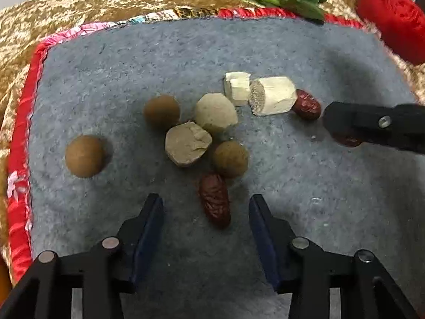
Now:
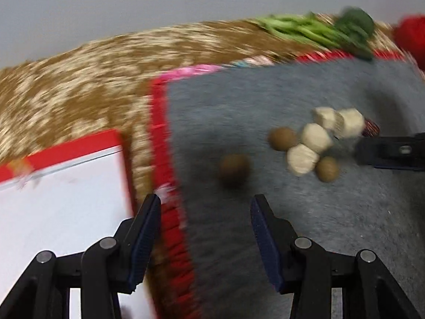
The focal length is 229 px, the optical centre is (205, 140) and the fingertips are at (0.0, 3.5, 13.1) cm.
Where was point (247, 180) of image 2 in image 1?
[106, 168]
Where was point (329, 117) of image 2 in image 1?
[243, 86]
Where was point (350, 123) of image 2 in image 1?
[274, 95]
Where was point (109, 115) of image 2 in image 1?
out of view
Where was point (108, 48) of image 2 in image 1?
[14, 14]
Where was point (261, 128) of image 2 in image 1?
[140, 99]
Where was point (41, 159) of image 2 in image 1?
out of view
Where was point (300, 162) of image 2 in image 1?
[183, 146]
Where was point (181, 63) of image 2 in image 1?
[74, 24]
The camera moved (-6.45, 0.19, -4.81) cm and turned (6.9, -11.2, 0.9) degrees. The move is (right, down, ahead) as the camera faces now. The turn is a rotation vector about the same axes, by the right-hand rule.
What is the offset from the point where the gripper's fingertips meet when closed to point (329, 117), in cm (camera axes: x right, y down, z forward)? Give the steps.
Match in image 1: (243, 86)
Lens distortion: too large to triangulate
Estimated depth ≈ 19.1 cm
Right of the camera ≈ 11.6 cm
Down from the camera ≈ -2.1 cm
Offset = (right, down, depth) - fingertips = (11.6, -2.1, 19.1) - (0.0, 3.5, 13.1) = (11.6, -5.6, 6.0) cm
Between the fingers? no
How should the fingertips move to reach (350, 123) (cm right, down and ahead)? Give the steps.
Match in image 1: (274, 95)
Lens distortion: too large to triangulate
Estimated depth ≈ 18.6 cm
Right of the camera ≈ 13.8 cm
Down from the camera ≈ -1.6 cm
Offset = (right, down, depth) - fingertips = (13.8, -1.6, 18.6) - (0.0, 3.5, 13.1) = (13.8, -5.1, 5.5) cm
Between the fingers? no
